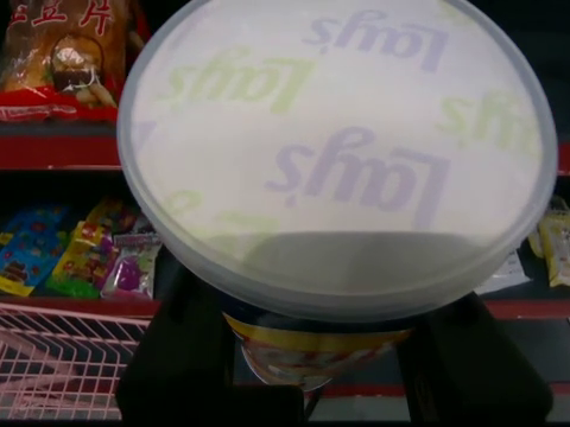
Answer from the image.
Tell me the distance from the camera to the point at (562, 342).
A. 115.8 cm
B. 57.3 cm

A

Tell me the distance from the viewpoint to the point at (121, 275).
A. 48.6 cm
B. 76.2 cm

B

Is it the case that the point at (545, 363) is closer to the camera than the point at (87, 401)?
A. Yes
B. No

B

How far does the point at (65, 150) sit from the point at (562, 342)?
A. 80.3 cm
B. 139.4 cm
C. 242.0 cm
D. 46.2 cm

B

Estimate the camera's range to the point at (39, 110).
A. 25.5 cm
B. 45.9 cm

B

